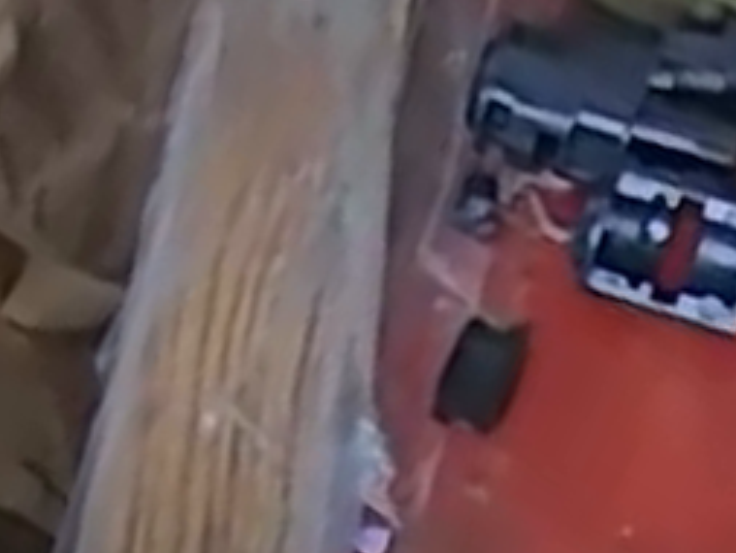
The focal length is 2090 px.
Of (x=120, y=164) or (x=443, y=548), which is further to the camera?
(x=120, y=164)

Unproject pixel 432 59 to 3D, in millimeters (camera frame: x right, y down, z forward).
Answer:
(13, -46, 440)

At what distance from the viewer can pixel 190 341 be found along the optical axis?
38.5 cm

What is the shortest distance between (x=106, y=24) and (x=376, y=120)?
0.397 meters

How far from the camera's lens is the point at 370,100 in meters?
0.418

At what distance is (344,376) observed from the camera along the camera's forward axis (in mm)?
377

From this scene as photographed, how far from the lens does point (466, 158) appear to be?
424mm

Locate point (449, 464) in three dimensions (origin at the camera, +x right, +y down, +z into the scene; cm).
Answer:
(1.5, 3.5, 38.5)

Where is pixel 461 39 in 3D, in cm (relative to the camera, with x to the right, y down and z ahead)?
(2.0, -5.0, 44.3)

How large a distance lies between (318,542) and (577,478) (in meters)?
0.053

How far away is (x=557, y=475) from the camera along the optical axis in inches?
15.13

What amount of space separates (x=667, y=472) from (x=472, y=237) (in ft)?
0.208

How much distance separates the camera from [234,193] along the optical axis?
0.406m

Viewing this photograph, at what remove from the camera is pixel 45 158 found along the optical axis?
85.0 cm

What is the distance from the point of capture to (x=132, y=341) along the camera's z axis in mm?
385

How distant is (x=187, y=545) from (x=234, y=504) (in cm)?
1.2

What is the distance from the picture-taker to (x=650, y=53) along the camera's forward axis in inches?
16.48

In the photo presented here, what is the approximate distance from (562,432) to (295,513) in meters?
0.057

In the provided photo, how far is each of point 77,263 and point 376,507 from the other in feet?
1.921

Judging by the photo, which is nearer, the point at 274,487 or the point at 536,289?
the point at 274,487

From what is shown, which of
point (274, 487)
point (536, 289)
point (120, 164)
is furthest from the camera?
point (120, 164)

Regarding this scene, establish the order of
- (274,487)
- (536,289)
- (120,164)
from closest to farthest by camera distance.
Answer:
(274,487) → (536,289) → (120,164)
